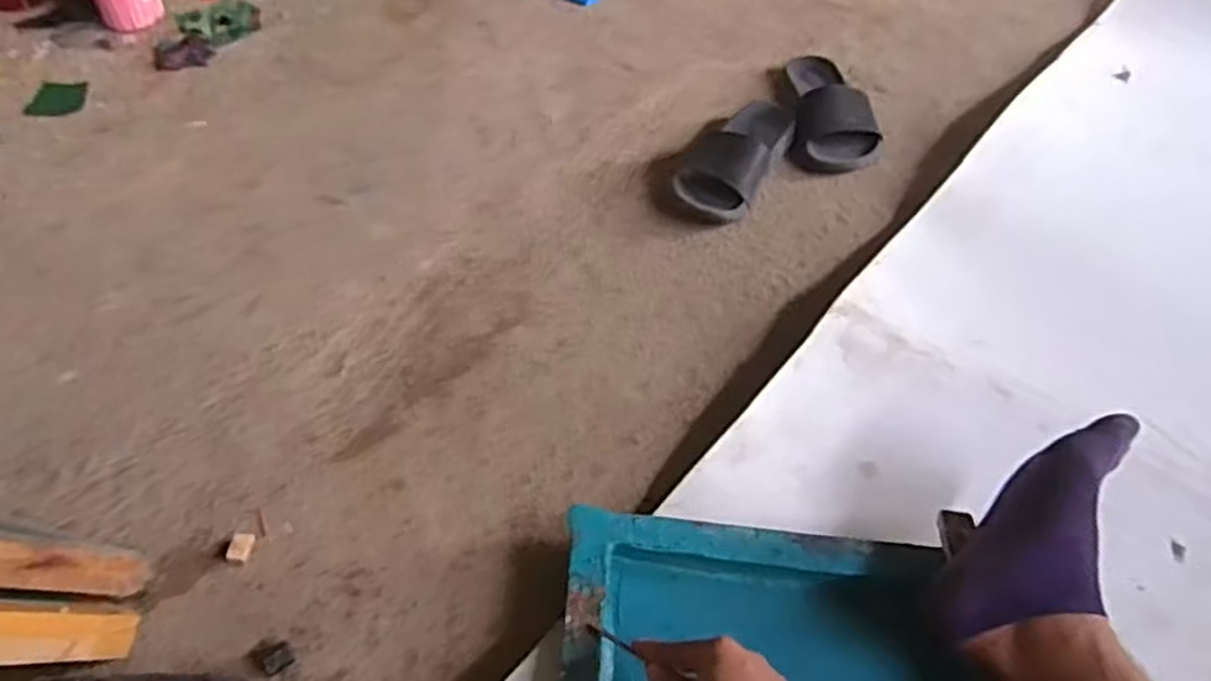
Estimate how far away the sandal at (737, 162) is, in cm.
109.5
